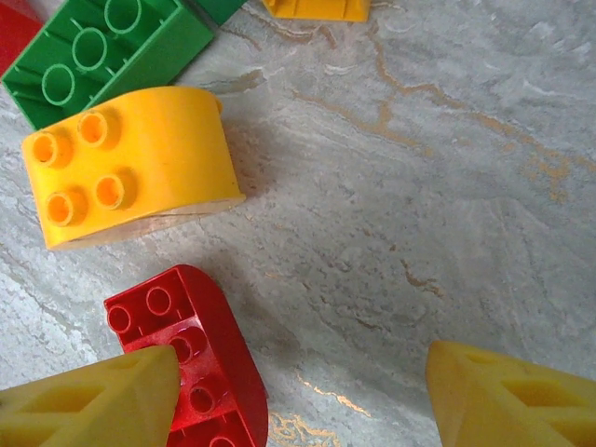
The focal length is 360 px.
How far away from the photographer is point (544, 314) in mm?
104

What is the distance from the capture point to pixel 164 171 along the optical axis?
0.091 meters

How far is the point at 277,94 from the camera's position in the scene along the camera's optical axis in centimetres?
12.0

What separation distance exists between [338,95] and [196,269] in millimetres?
73

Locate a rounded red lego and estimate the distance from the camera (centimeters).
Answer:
(200, 345), 11.1 centimeters

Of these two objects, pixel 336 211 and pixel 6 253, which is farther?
pixel 6 253

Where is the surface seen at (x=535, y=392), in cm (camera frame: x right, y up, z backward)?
(4.7, -3.3, -7.1)

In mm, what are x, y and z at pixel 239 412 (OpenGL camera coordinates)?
(-18, -56, -108)

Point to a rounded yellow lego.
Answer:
[141,158]

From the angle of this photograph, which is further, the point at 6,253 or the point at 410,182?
the point at 6,253

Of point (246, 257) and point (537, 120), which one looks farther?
point (246, 257)

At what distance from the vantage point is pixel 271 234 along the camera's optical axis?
0.123 meters

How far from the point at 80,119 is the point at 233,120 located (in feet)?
0.158

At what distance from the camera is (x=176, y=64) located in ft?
0.393

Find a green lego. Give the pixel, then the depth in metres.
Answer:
(103, 51), 0.116 metres

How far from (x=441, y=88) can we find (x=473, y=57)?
0.012m

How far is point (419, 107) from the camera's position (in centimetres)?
11.0

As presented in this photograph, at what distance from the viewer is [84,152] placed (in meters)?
0.095

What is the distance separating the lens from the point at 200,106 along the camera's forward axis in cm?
9.9

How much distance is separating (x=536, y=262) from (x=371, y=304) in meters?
0.049
